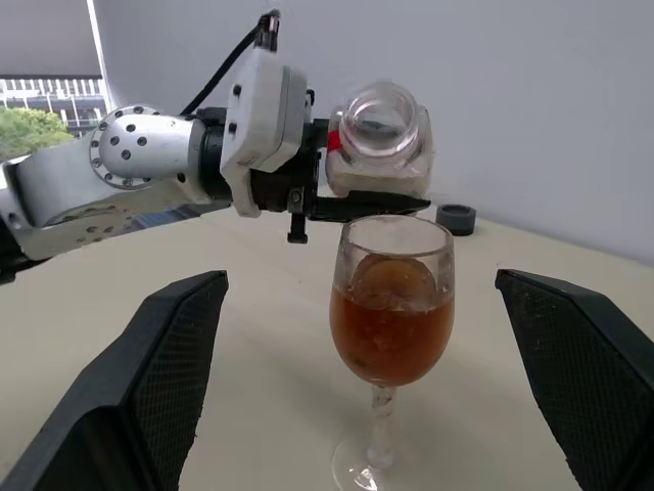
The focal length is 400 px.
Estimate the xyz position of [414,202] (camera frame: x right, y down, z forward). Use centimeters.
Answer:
(5.1, -2.4, 22.8)

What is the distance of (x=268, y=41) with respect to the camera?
0.20 meters

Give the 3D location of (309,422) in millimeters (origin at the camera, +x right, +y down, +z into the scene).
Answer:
(-11, 135, 304)

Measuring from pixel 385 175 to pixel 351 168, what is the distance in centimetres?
1.9

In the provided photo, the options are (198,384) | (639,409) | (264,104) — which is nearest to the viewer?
(639,409)

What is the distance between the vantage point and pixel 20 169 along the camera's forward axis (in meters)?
0.23

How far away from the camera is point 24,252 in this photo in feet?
0.80

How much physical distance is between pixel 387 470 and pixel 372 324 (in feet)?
0.42

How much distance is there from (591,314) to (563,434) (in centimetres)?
2.7

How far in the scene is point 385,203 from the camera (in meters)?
0.23

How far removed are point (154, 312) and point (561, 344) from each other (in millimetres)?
78

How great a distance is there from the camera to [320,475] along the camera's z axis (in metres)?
0.27

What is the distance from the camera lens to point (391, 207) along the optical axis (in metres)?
0.23

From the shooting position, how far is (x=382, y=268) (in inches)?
7.71

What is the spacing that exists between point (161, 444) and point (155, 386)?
1.0 centimetres

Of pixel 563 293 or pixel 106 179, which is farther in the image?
pixel 106 179

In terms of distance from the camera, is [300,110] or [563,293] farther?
[300,110]

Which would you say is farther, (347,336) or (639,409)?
(347,336)

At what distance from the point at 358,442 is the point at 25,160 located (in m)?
0.28

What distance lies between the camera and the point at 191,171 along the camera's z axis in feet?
0.78

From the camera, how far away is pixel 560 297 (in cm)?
7.7

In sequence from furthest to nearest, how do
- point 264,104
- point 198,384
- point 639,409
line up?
point 264,104 → point 198,384 → point 639,409

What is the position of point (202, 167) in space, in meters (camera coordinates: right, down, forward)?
(-0.071, -0.046, 0.238)
